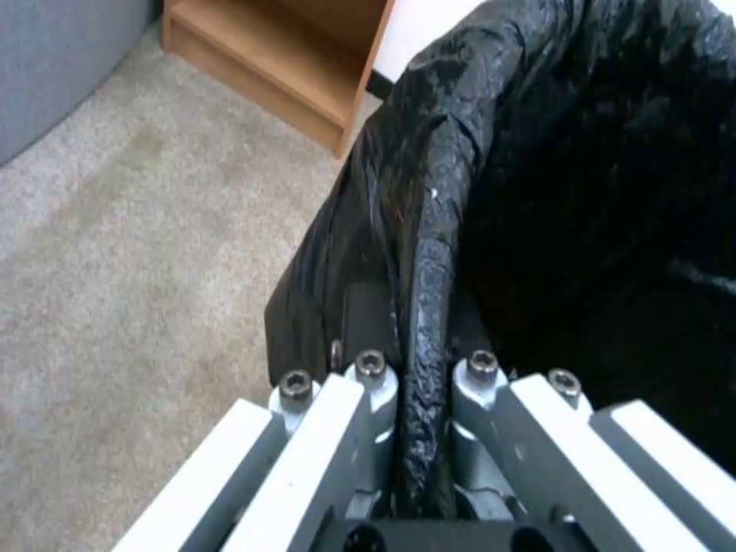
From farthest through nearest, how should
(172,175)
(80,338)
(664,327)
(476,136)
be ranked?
(172,175) → (80,338) → (664,327) → (476,136)

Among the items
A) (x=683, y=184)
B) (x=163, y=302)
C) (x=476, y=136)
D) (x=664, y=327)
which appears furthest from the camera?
(x=163, y=302)

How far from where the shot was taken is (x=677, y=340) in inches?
8.18

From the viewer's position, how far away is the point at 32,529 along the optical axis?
1.044ft

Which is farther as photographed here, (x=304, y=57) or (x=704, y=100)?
(x=304, y=57)

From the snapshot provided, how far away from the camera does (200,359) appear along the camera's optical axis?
0.458 meters

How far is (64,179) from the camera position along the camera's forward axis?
502 millimetres

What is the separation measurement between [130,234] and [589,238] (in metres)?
0.534

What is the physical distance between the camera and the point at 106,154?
21.83 inches

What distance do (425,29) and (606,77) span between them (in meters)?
0.904

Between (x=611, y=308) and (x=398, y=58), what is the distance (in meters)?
0.909

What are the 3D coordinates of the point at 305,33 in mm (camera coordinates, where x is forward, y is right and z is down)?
(906, -153, -440)

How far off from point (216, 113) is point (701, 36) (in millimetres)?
729

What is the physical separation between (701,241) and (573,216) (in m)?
0.059

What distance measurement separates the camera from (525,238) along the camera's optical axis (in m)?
0.211

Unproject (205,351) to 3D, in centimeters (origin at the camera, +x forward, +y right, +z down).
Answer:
(46.5, -20.3, 7.1)

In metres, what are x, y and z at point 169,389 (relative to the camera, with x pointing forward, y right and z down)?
(0.424, -0.226, 0.097)

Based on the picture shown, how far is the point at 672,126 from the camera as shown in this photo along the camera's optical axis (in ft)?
0.548

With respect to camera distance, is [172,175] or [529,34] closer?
[529,34]

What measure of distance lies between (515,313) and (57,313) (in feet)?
1.553

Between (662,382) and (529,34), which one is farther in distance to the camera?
(662,382)

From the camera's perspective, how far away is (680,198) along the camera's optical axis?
0.597 feet

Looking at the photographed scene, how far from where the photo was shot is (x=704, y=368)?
20.3cm
